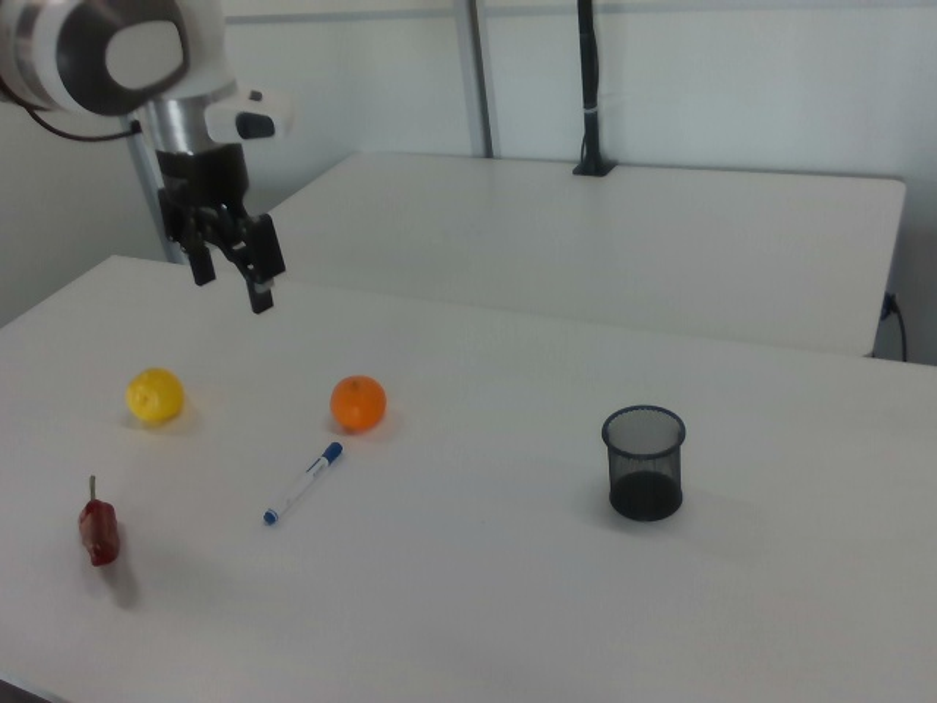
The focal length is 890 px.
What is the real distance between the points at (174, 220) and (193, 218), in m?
0.055
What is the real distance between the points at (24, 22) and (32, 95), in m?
0.054
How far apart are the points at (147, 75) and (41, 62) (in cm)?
7.2
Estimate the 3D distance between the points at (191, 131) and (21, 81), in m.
0.135
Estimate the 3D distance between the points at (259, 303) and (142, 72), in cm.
25.5
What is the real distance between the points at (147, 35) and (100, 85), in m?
0.052
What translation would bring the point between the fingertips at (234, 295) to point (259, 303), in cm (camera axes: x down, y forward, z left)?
1.1, -3.8, -3.4
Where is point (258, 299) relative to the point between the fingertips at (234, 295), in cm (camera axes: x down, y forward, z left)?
0.7, -4.1, -3.3
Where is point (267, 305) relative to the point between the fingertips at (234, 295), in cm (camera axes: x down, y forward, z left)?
1.2, -3.7, -4.1
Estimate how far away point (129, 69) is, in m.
0.658
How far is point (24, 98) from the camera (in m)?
0.681
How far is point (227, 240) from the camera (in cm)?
83.2
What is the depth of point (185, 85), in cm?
73.2
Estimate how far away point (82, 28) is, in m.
0.629
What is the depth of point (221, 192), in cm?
79.8
